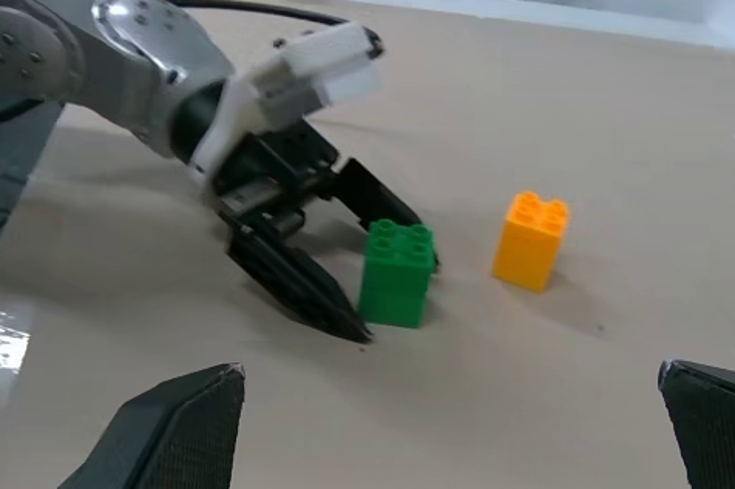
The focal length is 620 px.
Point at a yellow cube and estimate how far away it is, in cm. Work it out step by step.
Location: (535, 227)
Edges: (515, 285), (543, 203)
Size in pixels = √((543 - 515)² + (285 - 203)²) = 87 px
Physical size ≈ 4.5 cm
Depth = focal length · physical size / size in pixels = 620 · 4.5 / 87 = 32.1 cm
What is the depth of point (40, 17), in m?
0.25
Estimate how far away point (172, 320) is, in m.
0.26
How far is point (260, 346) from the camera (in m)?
0.26
